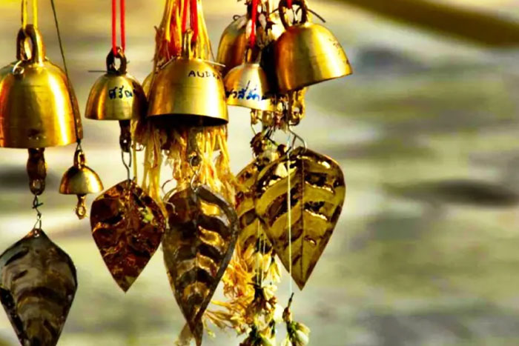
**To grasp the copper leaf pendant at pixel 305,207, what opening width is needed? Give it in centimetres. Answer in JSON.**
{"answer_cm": 5.9}

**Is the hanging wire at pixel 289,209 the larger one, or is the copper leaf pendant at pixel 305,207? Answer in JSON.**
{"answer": "hanging wire"}

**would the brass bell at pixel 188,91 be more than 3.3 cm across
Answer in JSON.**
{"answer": true}

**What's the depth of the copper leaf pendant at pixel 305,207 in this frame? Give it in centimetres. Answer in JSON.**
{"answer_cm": 84.0}

